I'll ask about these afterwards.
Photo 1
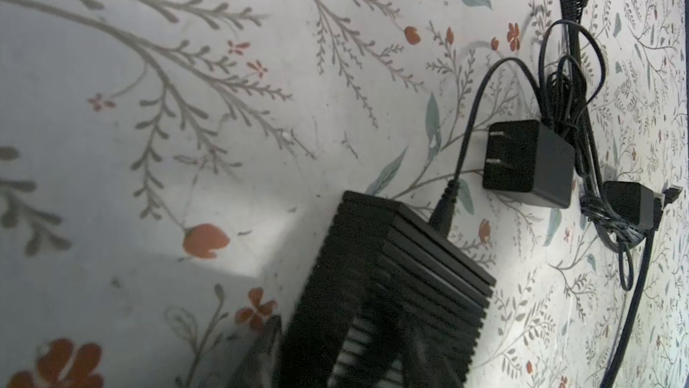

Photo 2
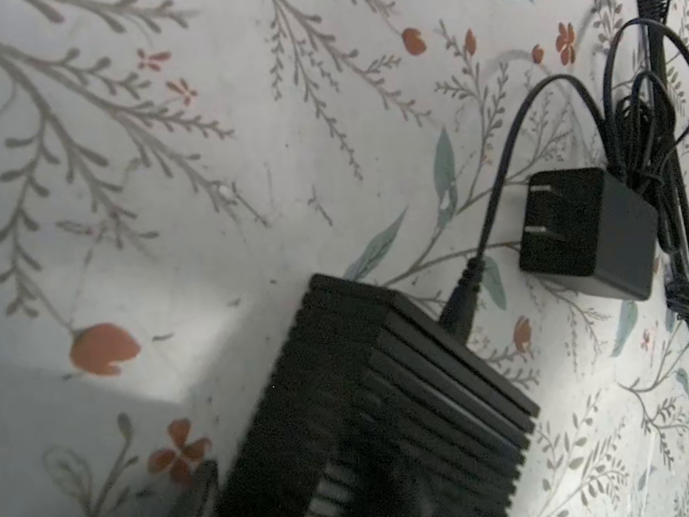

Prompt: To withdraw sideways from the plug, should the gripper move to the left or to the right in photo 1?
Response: left

